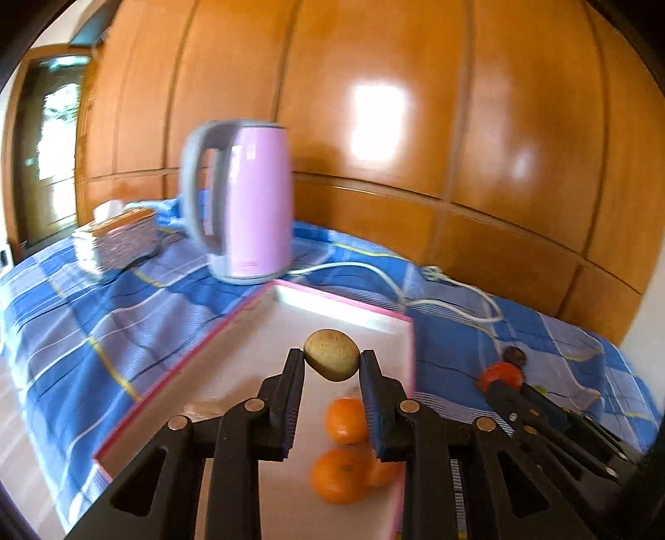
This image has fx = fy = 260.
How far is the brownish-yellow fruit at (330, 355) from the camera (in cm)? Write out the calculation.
Actual size ≈ 2.2 cm
Opposite edges: (317, 371), (348, 336)
Apparent size = √((348 − 317)² + (371 − 336)²) = 47 px
Distance = focal length × actual size / apparent size = 260 × 2.2 / 47 = 12.2 cm
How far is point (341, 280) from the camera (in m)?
0.419
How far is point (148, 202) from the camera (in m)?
0.628
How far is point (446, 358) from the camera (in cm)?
28.3
